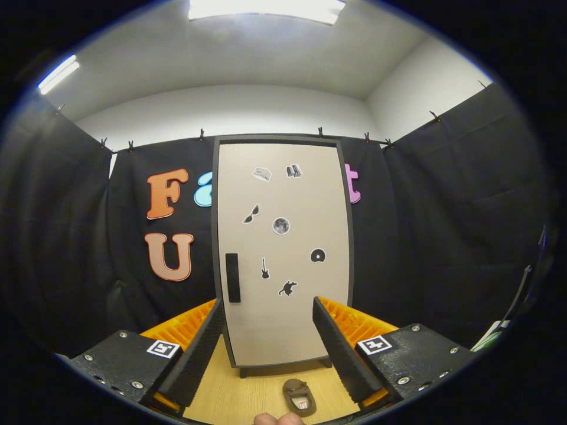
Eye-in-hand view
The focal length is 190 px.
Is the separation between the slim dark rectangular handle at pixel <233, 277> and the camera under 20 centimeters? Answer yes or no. No.
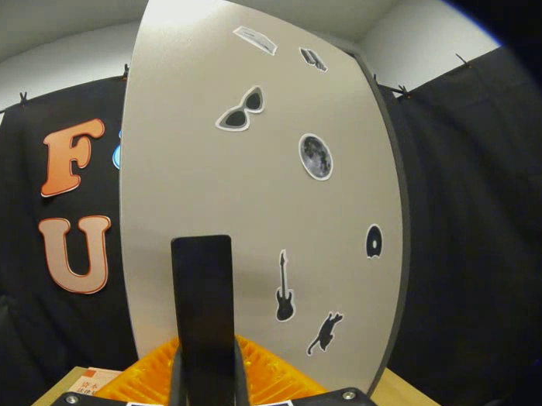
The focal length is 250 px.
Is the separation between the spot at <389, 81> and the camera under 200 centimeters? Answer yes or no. Yes.
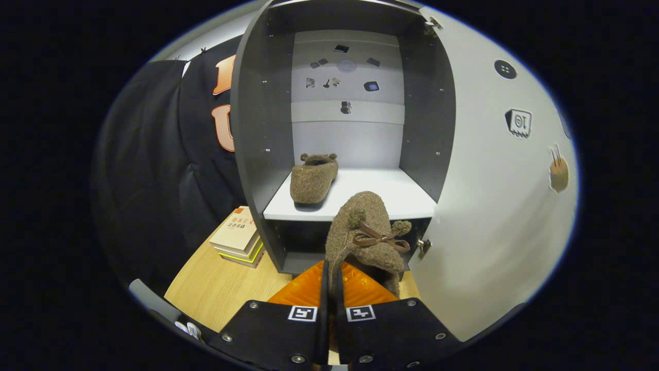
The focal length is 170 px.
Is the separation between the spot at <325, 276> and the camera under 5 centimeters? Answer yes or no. No.
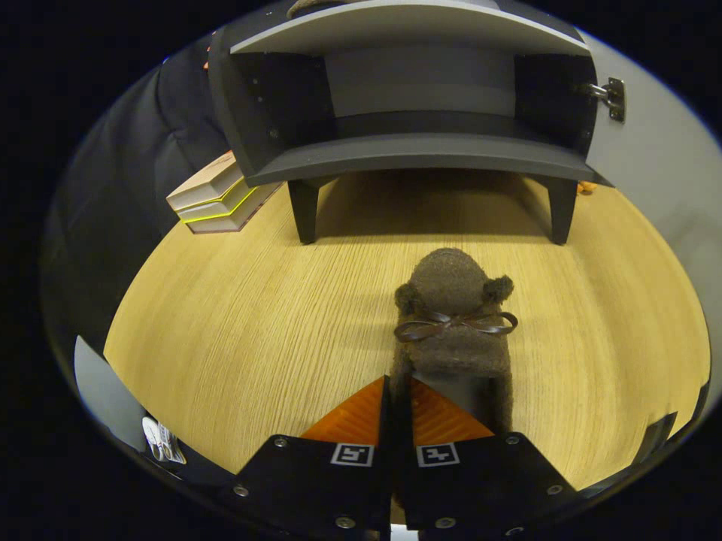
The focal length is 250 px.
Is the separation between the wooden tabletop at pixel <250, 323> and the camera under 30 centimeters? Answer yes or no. Yes.
